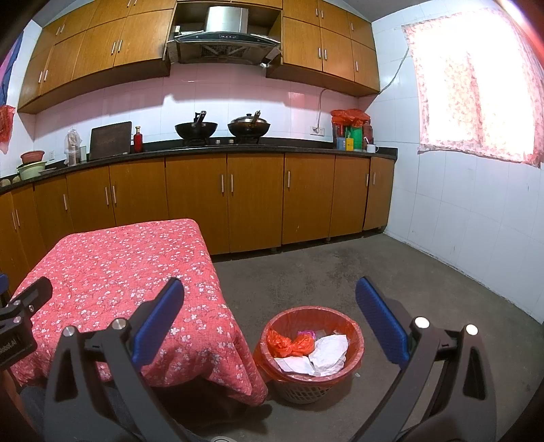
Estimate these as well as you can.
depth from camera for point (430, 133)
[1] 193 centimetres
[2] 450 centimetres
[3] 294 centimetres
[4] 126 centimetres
4

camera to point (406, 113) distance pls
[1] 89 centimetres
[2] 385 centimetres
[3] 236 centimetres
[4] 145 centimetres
4

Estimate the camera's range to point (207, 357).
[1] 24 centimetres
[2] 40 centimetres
1

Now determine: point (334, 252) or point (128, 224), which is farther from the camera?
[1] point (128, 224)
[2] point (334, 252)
2

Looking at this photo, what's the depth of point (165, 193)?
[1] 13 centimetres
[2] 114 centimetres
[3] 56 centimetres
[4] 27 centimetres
2

